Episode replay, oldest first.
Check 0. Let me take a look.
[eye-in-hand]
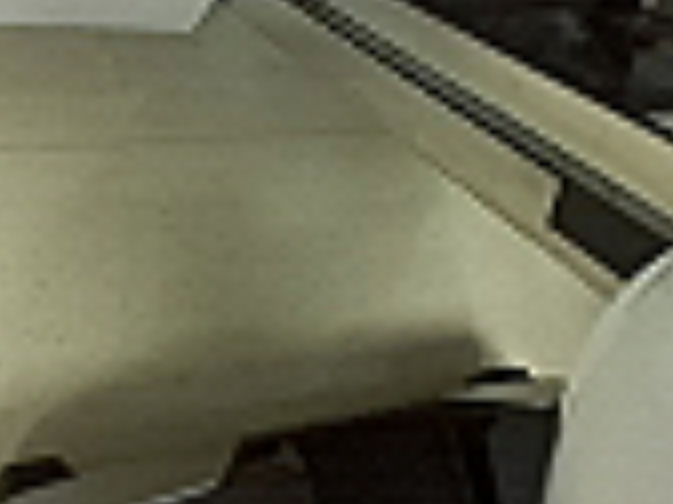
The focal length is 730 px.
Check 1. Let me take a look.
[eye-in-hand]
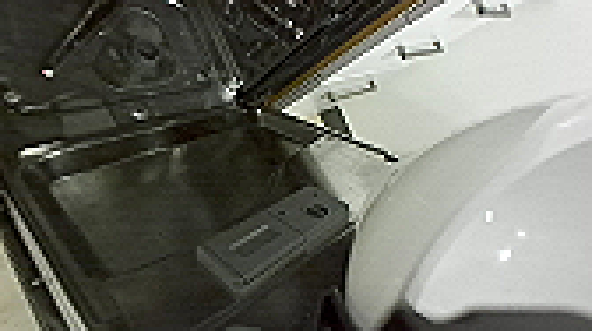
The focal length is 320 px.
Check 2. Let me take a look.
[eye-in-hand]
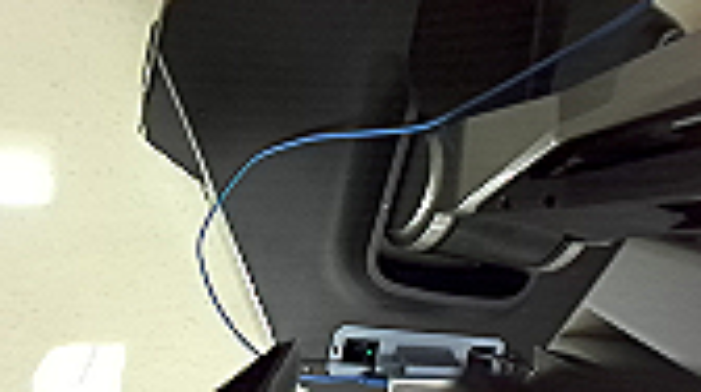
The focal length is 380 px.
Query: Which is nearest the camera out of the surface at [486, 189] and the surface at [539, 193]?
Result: the surface at [539, 193]
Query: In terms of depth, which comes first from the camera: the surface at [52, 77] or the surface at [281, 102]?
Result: the surface at [281, 102]
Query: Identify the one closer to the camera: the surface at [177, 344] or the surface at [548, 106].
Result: the surface at [548, 106]
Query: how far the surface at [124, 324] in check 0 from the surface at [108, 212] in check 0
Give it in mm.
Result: approximately 127mm
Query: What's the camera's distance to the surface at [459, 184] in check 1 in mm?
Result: approximately 196mm
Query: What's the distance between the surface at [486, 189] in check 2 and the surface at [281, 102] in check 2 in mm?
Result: approximately 195mm
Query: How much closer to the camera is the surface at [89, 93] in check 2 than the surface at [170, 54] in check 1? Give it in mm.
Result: 254mm
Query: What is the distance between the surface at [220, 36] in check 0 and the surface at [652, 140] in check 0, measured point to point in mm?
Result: approximately 695mm
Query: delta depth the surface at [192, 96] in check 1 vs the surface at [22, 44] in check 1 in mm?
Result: approximately 216mm
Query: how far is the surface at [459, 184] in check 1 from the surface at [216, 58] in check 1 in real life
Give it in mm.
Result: approximately 817mm
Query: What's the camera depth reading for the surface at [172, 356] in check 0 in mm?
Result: approximately 857mm
